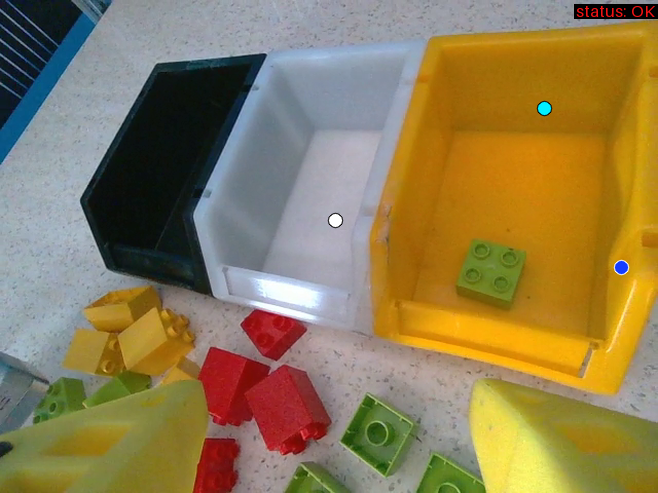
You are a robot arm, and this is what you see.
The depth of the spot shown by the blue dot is 6.9 inches.
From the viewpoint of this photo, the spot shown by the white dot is 12.2 inches away.
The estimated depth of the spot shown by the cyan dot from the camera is 10.1 inches.
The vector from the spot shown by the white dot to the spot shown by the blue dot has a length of 7.3 inches.
